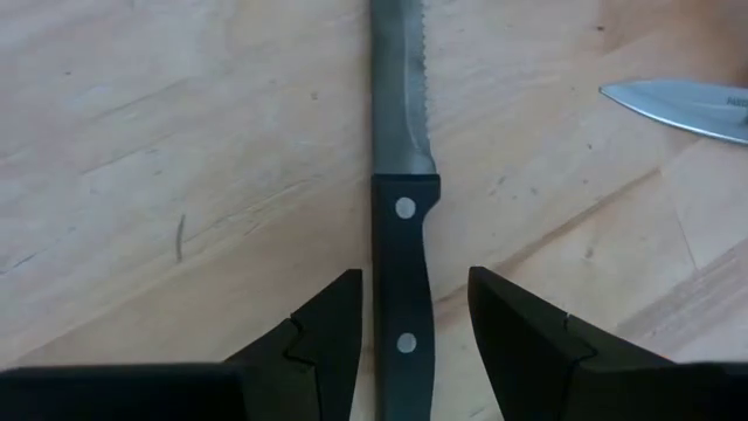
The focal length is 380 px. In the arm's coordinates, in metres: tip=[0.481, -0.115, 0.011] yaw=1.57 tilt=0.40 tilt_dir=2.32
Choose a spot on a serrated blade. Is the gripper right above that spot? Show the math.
Serrated blade: at (402, 105)
Where the gripper would land: (409, 279)
Error right in the picture ≈ -0.001 m
Error up in the picture ≈ 0.051 m
Picture right, in the arm's axes = (cos(yaw), sin(yaw)) = (cos(1.57), sin(1.57)) = (0.001, 1.000)
Picture up, in the arm's axes = (-sin(yaw), cos(yaw)) = (-1.000, 0.001)
Move = error right · picture right + error up · picture up = -0.001 · (0.001, 1.000) + 0.051 · (-1.000, 0.001) = (-0.051, -0.001) m
Target = tip + move = (0.481, -0.115) + (-0.051, -0.001) = (0.430, -0.116) m
Distance to move = √((-0.051)² + (-0.001)²) = 0.051 m
Lined up (within 0.02 m)? 0.051 ≥ 0.02, so no
